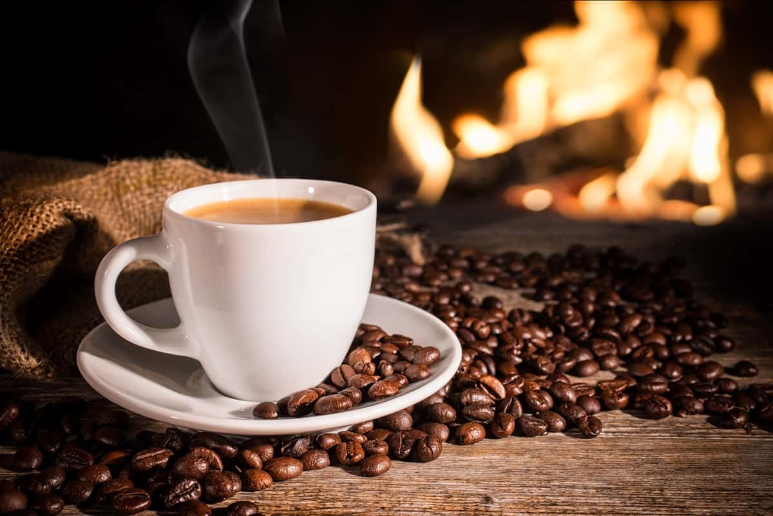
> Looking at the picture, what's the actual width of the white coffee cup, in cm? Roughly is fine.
approximately 9 centimetres
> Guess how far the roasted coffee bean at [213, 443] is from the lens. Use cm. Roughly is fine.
approximately 32 centimetres
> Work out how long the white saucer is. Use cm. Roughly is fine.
approximately 12 centimetres
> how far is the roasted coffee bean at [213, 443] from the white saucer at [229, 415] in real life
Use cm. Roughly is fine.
approximately 1 centimetre
